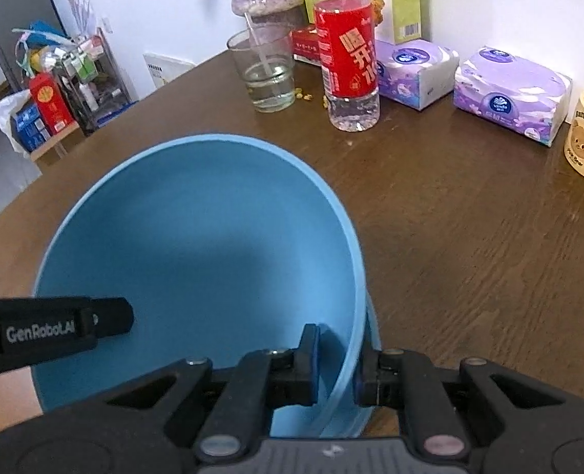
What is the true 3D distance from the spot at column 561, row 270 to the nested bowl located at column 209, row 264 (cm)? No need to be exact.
roughly 30 centimeters
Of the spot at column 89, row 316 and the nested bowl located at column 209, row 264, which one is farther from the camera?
That's the nested bowl located at column 209, row 264.
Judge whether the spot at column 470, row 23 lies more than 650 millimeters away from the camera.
no
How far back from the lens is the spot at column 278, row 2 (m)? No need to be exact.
Depth: 0.55 meters.
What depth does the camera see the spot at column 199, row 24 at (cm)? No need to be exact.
95 centimeters, roughly.
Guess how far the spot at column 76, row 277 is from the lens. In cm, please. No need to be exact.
It's 16 centimeters away.
